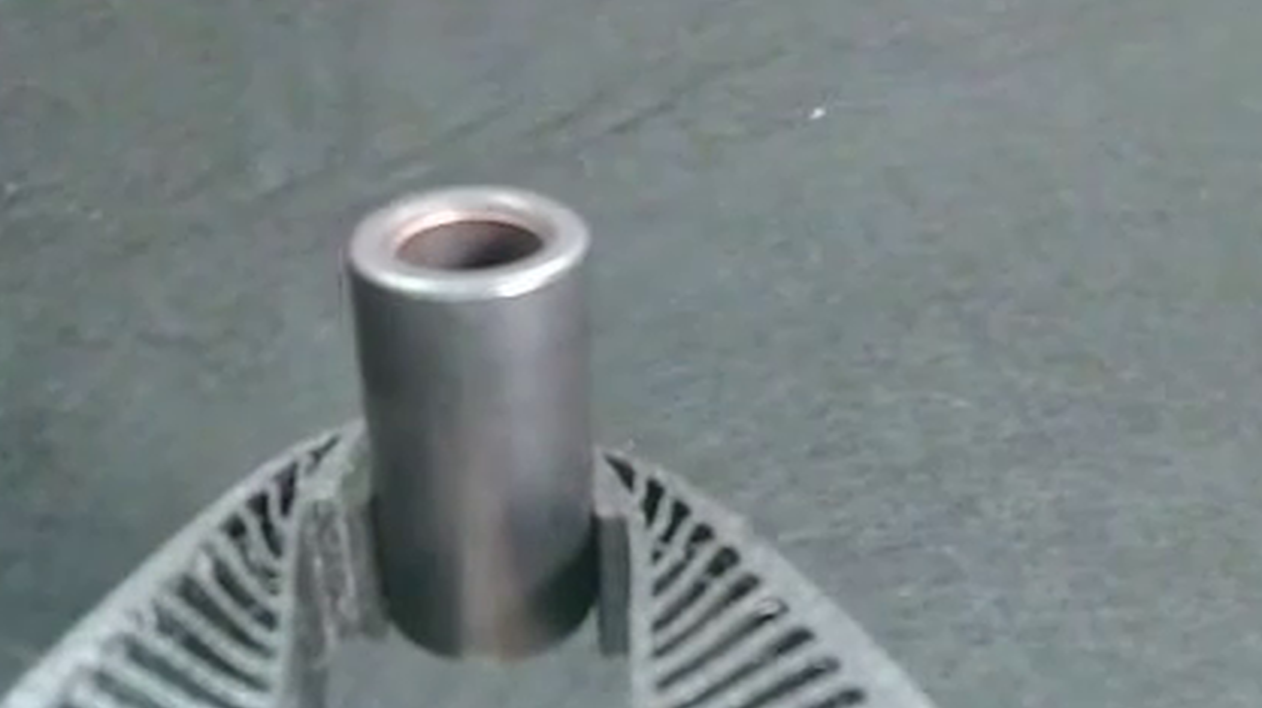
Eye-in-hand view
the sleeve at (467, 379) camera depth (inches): 4.3
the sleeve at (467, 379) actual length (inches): 1.6
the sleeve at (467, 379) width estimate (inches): 0.8
